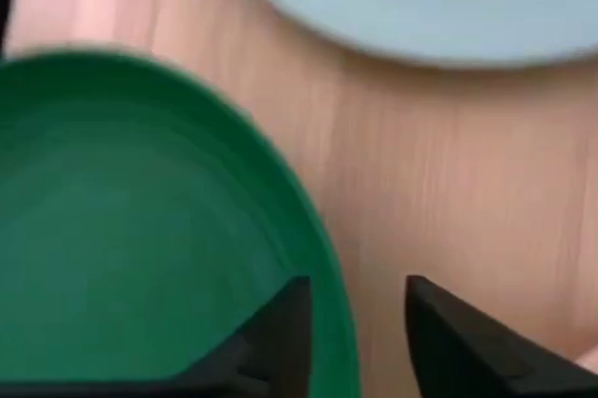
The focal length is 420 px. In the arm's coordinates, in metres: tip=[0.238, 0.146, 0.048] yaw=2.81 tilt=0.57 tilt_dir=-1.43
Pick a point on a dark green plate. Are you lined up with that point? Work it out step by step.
Dark green plate: at (95, 234)
Going straight down, the gripper lands at: (380, 304)
Error right in the image: about -0.108 m
Error up in the image: about 0.026 m
Image right, in the arm's axes = (cos(yaw), sin(yaw)) = (cos(2.81), sin(2.81)) = (-0.946, 0.326)
Image up, in the arm's axes = (-sin(yaw), cos(yaw)) = (-0.326, -0.946)
Move = error right * image right + error up * image up = -0.108 * (-0.946, 0.326) + 0.026 * (-0.326, -0.946) = (0.094, -0.060) m
Goal = tip + move = (0.238, 0.146) + (0.094, -0.060) = (0.332, 0.086) m
Length of the move = sqrt(0.094^2 + (-0.060)^2) = 0.112 m
Lined up (within 0.02 m)? 0.112 >= 0.02, so no
